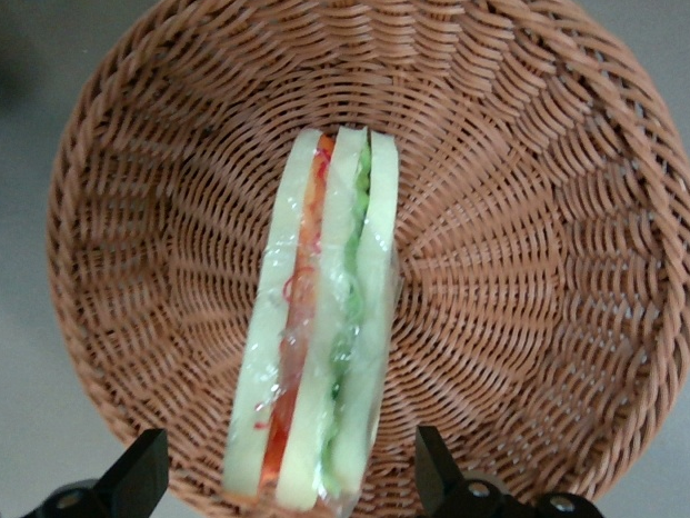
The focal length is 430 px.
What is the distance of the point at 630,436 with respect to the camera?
177 mm

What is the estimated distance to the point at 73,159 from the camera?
0.20 metres

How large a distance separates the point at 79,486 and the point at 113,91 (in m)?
0.15

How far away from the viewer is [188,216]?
238 mm

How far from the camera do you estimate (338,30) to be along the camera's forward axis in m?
0.19

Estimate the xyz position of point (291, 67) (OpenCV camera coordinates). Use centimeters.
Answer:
(-2.6, -9.3, 20.9)

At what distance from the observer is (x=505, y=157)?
0.669 ft

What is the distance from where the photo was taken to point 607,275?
0.625ft

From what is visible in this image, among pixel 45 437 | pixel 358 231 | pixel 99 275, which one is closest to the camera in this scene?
pixel 358 231

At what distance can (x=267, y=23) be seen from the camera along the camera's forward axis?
7.22 inches

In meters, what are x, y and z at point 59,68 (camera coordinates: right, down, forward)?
(-0.161, -0.107, 0.245)

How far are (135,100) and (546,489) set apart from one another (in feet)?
0.69

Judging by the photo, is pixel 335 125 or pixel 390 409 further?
pixel 390 409

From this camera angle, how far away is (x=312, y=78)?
0.21 meters

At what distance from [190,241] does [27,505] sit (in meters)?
0.27

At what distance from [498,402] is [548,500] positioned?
0.486 ft

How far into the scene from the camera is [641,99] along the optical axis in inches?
5.98

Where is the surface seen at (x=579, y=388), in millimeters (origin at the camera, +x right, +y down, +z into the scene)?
(112, 62, 203)

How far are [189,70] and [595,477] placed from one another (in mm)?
256

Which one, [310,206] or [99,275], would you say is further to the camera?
[99,275]

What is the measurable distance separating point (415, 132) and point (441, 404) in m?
0.15

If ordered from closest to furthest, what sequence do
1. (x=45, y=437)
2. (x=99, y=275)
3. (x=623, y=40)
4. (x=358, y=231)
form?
1. (x=358, y=231)
2. (x=623, y=40)
3. (x=99, y=275)
4. (x=45, y=437)

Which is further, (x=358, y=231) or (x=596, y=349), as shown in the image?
(x=596, y=349)
